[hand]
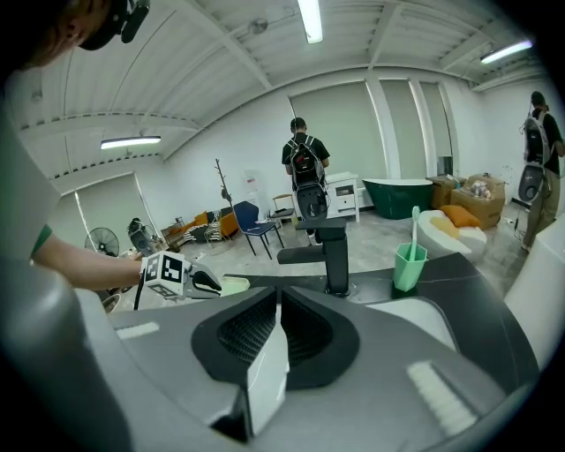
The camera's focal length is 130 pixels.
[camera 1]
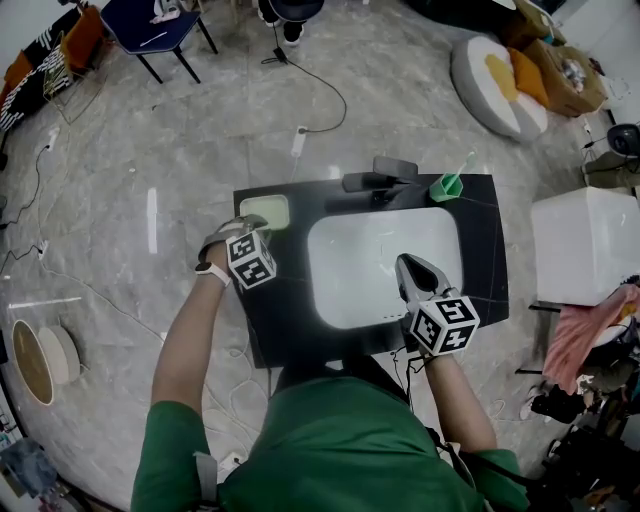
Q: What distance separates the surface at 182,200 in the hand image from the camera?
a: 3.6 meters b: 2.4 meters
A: a
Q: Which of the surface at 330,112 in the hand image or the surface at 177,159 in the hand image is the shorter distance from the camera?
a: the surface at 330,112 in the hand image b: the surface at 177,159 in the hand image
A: a
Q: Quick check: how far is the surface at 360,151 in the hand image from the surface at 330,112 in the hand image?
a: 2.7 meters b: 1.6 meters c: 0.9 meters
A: c
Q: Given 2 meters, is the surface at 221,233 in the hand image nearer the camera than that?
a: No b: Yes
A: a
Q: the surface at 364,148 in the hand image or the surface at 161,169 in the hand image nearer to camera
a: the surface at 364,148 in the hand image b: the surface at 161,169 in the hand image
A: a
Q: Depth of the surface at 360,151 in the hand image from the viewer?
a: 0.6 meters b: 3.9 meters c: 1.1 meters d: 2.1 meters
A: d
